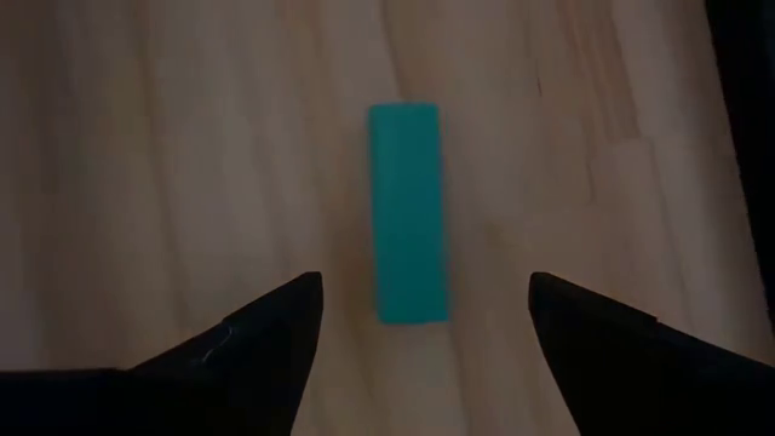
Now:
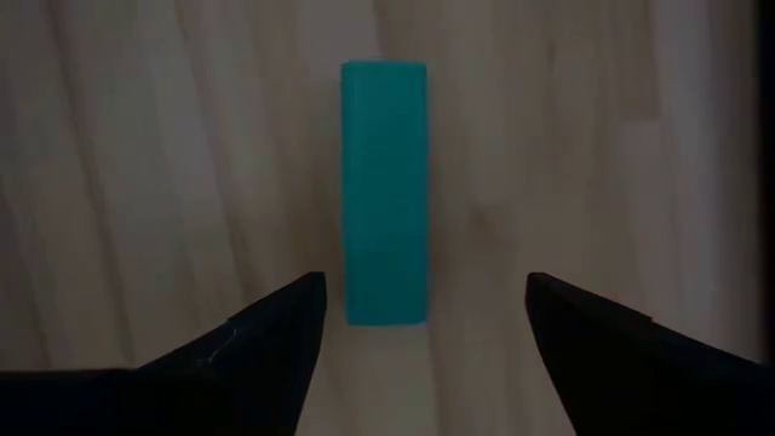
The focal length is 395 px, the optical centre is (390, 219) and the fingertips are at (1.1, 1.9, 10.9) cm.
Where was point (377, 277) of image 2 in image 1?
[402, 281]
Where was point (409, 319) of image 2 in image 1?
[430, 317]
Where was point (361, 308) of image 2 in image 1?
[388, 308]
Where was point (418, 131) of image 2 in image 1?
[433, 158]
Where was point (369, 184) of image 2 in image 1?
[394, 204]
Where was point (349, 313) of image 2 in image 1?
[378, 313]
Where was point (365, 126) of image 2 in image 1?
[389, 157]
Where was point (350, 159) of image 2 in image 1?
[378, 184]
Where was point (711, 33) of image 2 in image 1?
[678, 64]
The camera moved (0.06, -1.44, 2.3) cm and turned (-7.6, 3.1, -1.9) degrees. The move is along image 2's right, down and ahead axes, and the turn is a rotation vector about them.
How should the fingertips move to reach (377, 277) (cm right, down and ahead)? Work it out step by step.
In image 1: (402, 281)
Lens distortion: small
Corrected for the turn = (402, 281) rotated by (7.6, -3.1, 1.9) degrees = (379, 228)
Shift in y = 228 - 277 = -49 px
Pixels from centre = 228 - 219 = 9 px
Depth = (focal length * move down - pixels from centre * move ahead) / shift = (395 * (-1.44) - 9 * 2.3) / (-49) = (-568.8 - 20.7) / (-49) = -589.5 / (-49) = 12.0 cm
Right of the camera = (x - centre x) * depth / focal length = (377 - 390) * 12.0 / 395 = -0.4 cm
Down from the camera = (y - centre y) * depth / focal length = (277 - 219) * 12.0 / 395 = 1.8 cm
From the fingertips = (right, down, depth) - fingertips = (-0.4, 1.8, 12.0) - (1.1, 1.9, 10.9) = (-1.5, -0.1, 1.1) cm
Between the fingers? maybe
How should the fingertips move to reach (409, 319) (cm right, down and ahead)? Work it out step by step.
In image 1: (430, 317)
Lens distortion: small
Corrected for the turn = (430, 317) rotated by (7.6, -3.1, 1.9) degrees = (405, 263)
Shift in y = 263 - 319 = -56 px
Pixels from centre = 263 - 219 = 44 px
Depth = (focal length * move down - pixels from centre * move ahead) / shift = (395 * (-1.44) - 44 * 2.3) / (-56) = (-568.8 - 101.2) / (-56) = -670 / (-56) = 12.0 cm
Right of the camera = (x - centre x) * depth / focal length = (409 - 390) * 12.0 / 395 = 0.6 cm
Down from the camera = (y - centre y) * depth / focal length = (319 - 219) * 12.0 / 395 = 3.0 cm
From the fingertips = (right, down, depth) - fingertips = (0.6, 3.0, 12.0) - (1.1, 1.9, 10.9) = (-0.5, 1.1, 1.1) cm
Between the fingers? maybe
